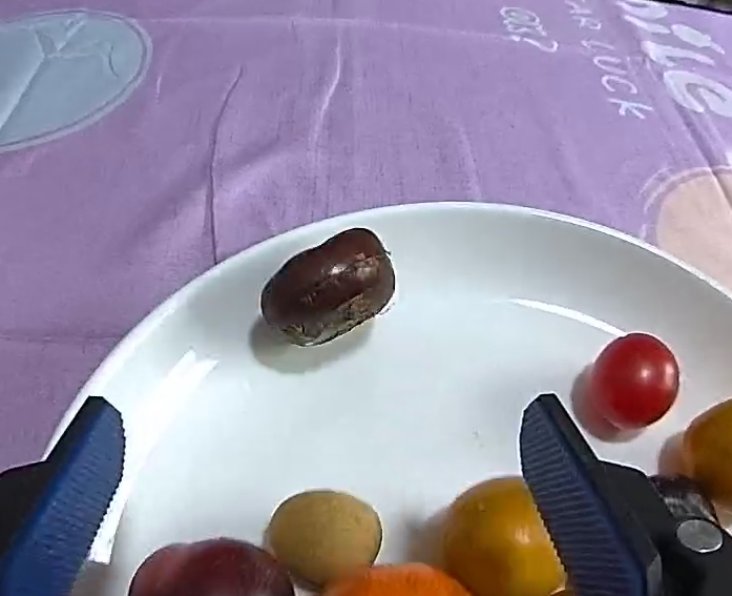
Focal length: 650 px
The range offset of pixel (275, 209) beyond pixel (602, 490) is 0.184 meters.
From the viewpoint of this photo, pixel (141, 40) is 0.353 meters away.
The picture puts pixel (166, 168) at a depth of 0.283 meters.
